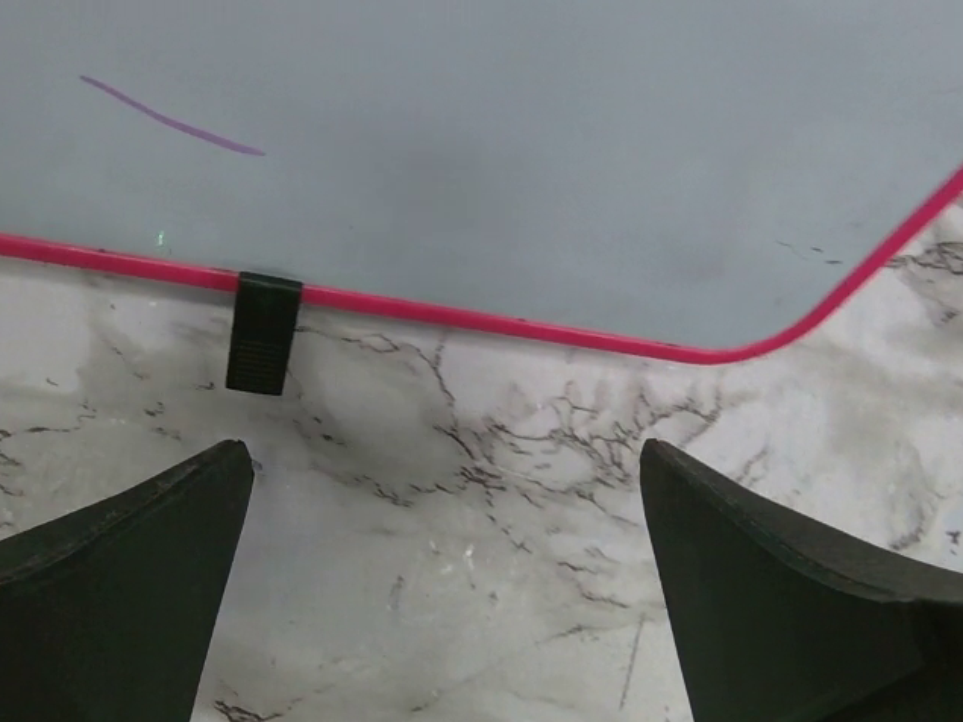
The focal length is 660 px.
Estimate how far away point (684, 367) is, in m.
0.209
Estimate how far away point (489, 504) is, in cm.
19.4
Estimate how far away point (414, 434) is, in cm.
18.6
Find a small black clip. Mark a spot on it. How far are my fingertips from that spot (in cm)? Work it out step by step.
Where the fingertips would meet: pixel (442, 455), depth ≈ 14.9 cm
Small black clip: pixel (263, 334), depth ≈ 15.6 cm
Forward = object depth - fingertip depth = 15.6 - 14.9 = 0.7 cm
Right of the fingertips ≈ -4.3 cm
Down from the fingertips ≈ -2.8 cm
Total distance = sqrt(forward^2 + right^2 + down^2) = sqrt(0.7^2 + (-4.3)^2 + (-2.8)^2) = 5.2 cm
